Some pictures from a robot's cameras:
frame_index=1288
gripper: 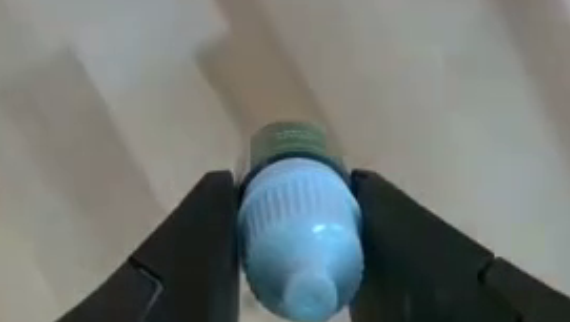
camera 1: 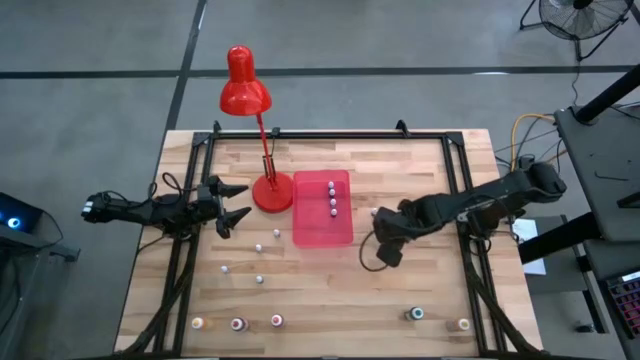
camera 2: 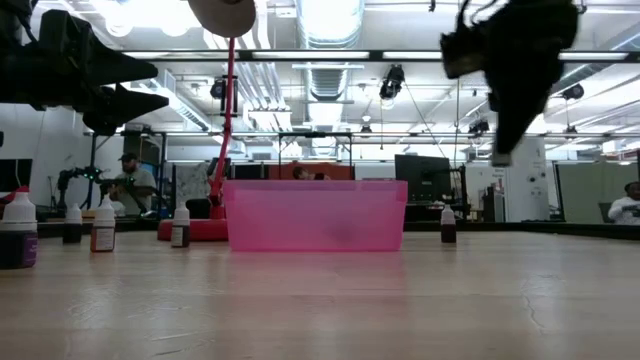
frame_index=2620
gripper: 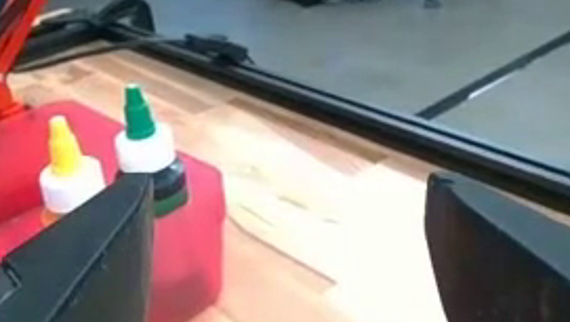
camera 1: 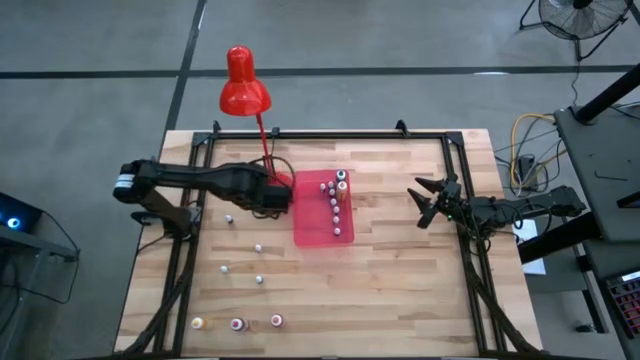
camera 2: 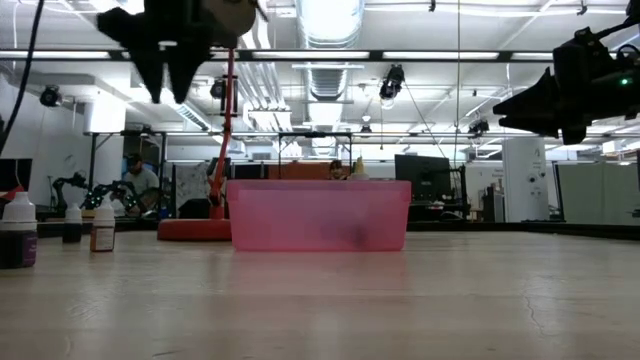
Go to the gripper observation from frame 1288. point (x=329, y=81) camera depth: 7.9 inches.
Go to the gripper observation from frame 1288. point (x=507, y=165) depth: 8.1 inches.
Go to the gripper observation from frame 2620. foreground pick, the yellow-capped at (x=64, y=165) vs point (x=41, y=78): The yellow-capped at (x=64, y=165).
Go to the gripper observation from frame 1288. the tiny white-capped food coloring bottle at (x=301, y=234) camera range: 3.4 inches.
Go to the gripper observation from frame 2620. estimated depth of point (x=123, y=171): 12.7 inches.
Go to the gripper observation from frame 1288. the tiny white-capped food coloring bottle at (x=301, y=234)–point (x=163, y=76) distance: 4.9 inches.
